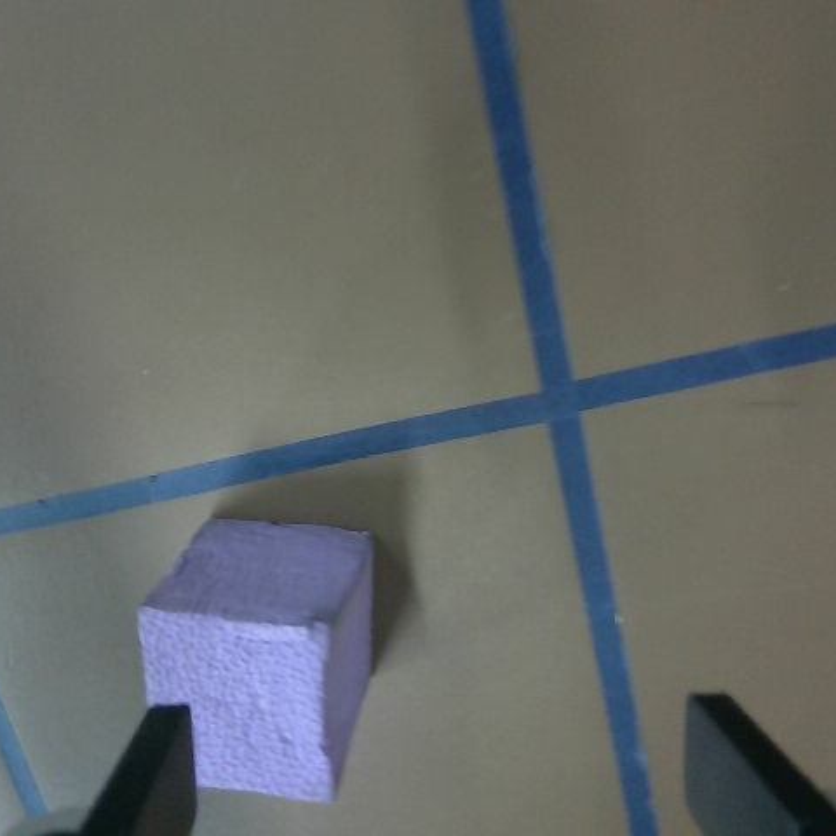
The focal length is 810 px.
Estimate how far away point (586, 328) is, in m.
0.239
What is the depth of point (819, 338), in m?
0.230
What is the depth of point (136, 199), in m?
0.250
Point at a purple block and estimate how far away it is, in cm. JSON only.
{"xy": [262, 655], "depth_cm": 21.6}
